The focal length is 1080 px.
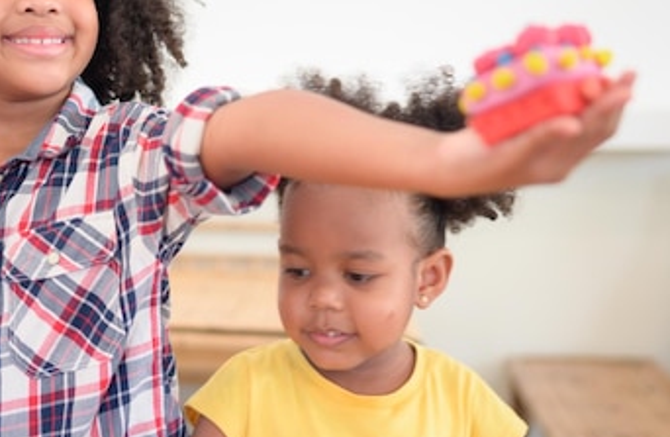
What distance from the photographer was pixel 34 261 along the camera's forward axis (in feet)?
3.00

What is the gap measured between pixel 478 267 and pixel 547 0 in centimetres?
91

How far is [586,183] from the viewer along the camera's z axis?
366 cm

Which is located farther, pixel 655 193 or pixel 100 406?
pixel 655 193

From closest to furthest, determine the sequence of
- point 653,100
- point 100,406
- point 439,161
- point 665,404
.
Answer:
point 439,161, point 100,406, point 665,404, point 653,100

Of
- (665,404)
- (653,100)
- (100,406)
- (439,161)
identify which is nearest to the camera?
(439,161)

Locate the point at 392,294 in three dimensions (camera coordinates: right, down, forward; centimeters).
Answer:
(5, 7, 101)

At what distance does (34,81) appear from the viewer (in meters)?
0.94

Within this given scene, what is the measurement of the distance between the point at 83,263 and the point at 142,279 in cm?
6

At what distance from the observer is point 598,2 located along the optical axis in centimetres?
363

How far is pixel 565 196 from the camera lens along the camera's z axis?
3.66m

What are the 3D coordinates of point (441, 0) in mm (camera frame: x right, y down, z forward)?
(355, -729, 3648)

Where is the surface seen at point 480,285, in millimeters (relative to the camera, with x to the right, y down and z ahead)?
(488, 224, 3690)

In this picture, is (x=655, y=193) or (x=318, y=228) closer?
(x=318, y=228)

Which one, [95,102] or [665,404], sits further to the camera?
[665,404]

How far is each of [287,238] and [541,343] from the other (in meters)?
2.84

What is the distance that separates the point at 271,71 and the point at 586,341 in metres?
1.40

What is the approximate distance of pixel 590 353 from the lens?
12.2 ft

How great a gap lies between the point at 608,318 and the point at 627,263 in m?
0.19

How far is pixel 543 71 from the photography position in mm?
554

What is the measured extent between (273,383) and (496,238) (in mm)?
2706

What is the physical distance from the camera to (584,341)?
3705 millimetres

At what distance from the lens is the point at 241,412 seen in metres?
1.01
